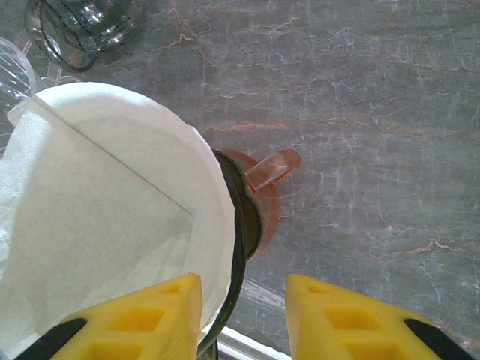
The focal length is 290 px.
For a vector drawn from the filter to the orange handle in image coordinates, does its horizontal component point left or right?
right
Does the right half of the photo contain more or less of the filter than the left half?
less
